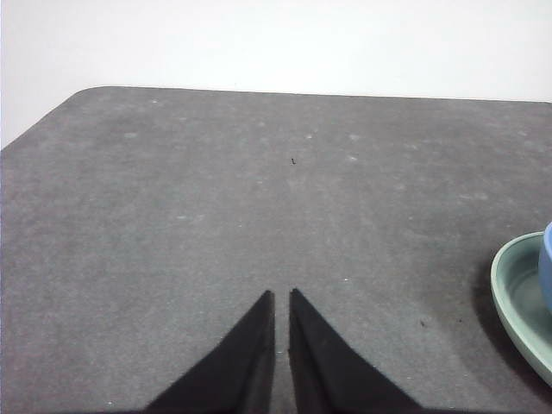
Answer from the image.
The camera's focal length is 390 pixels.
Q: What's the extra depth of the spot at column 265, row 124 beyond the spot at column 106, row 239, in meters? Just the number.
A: 0.245
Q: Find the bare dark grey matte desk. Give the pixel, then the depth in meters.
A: column 216, row 198, 0.401 metres
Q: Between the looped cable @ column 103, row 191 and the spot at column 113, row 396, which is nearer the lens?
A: Not found.
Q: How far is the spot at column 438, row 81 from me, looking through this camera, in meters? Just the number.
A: 0.723
